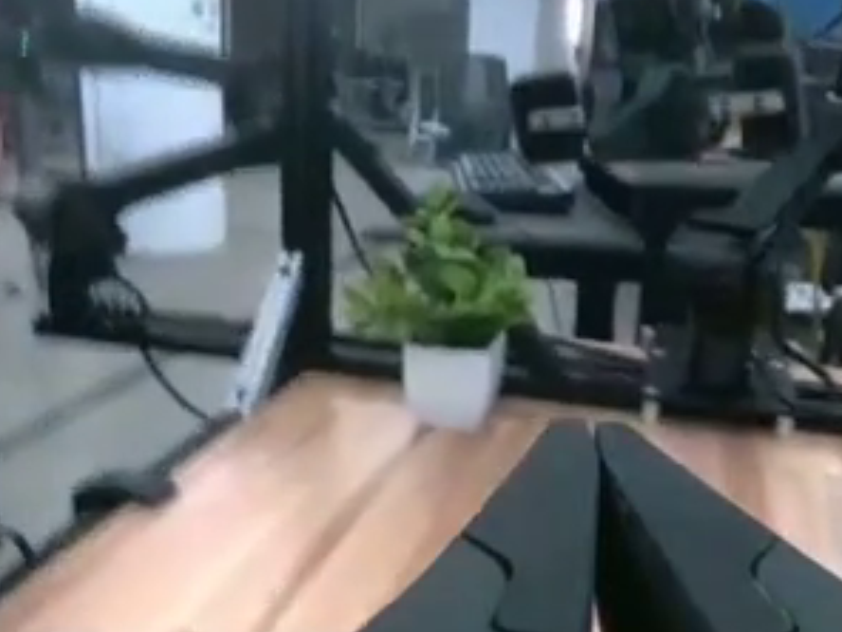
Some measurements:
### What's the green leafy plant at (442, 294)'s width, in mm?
Just about 108 millimetres.

